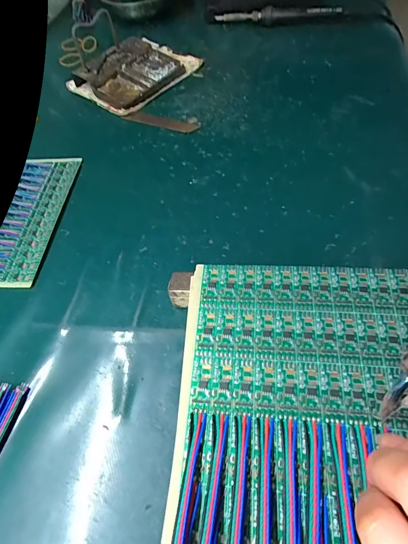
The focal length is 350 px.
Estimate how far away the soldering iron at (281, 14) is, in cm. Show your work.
Edges: (213, 15), (366, 15)
True span across the line of sight: about 22.3 cm
Apparent span = 366 - 213 = 153 px
Depth = focal length * true span / apparent span = 350 * 22.3 / 153 = 51.0 cm
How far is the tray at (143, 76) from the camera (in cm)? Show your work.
Edges: (66, 86), (203, 60)
True span across the line of sight: about 18.4 cm
Apparent span = sqrt((203 - 66)^2 + (86 - 60)^2) = 139 px
Depth = focal length * true span / apparent span = 350 * 18.4 / 139 = 46.3 cm
